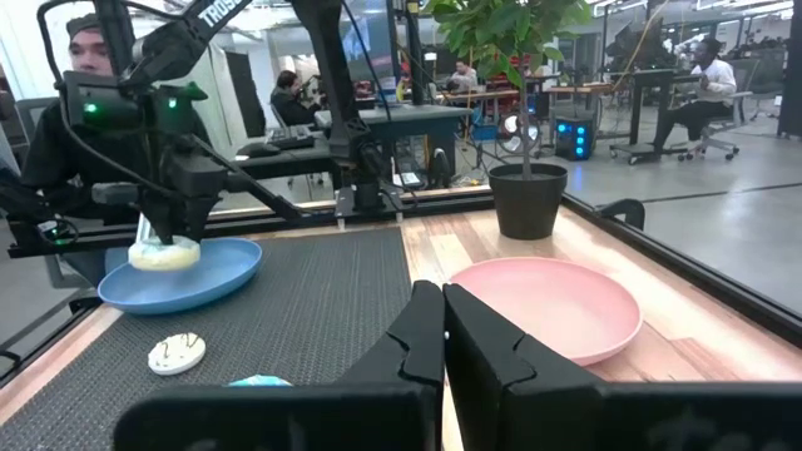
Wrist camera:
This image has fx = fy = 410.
- alignment offset from the tool axis to the pink plate @ column 550, row 301: Right: 5.9 inches, down: 6.8 inches
